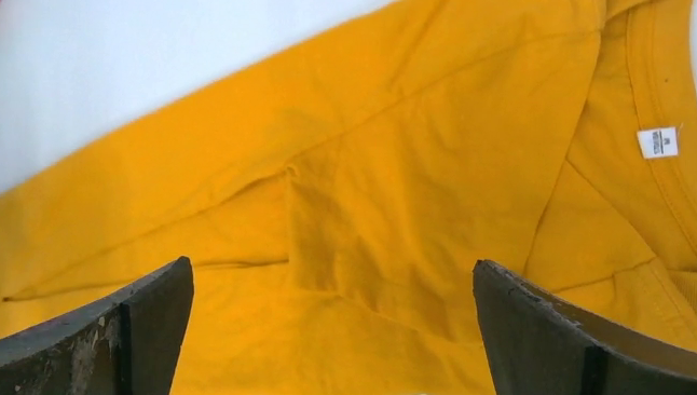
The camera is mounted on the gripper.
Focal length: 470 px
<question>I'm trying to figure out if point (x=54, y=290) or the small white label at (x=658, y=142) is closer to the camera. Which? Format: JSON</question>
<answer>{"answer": "small white label at (x=658, y=142)"}</answer>
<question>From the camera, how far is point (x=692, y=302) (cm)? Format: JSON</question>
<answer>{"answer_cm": 21.5}</answer>
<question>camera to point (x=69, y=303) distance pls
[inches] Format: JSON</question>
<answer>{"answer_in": 16.6}</answer>
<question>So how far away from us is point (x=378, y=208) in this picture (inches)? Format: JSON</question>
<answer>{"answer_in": 11.5}</answer>
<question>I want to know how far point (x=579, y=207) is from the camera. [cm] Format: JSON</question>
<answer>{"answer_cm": 24.1}</answer>
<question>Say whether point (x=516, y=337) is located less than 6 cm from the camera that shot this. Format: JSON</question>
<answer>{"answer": false}</answer>
